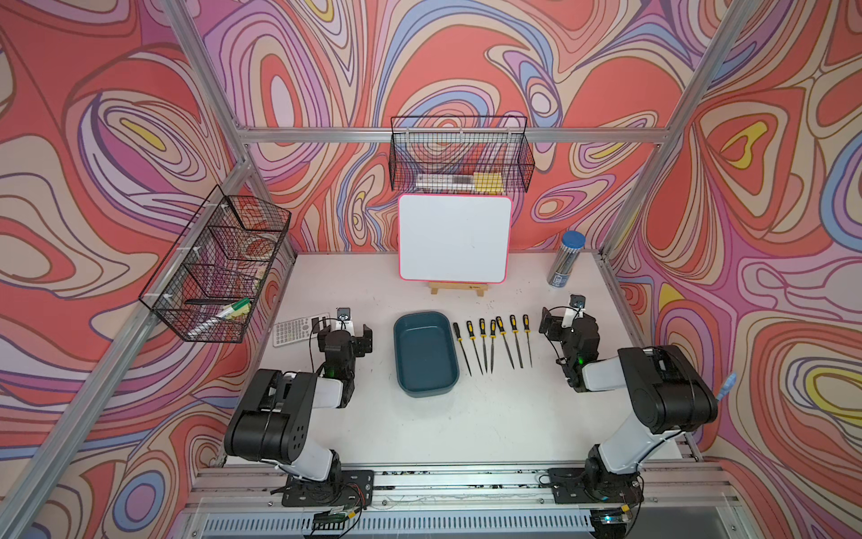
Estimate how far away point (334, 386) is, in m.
0.660
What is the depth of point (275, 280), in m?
1.155
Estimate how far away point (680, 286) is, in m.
0.884
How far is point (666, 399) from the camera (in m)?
0.477
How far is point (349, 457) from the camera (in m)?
0.837
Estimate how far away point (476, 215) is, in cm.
99.9
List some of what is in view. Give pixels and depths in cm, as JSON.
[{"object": "pink framed whiteboard", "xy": [442, 237], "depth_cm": 102.6}, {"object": "aluminium frame back bar", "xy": [652, 135], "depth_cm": 91.2}, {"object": "aluminium base rail", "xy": [407, 500], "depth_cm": 73.8}, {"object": "white calculator", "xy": [290, 331], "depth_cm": 99.9}, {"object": "yellow box in basket", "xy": [485, 183], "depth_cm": 83.8}]
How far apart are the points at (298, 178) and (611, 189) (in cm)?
100.1
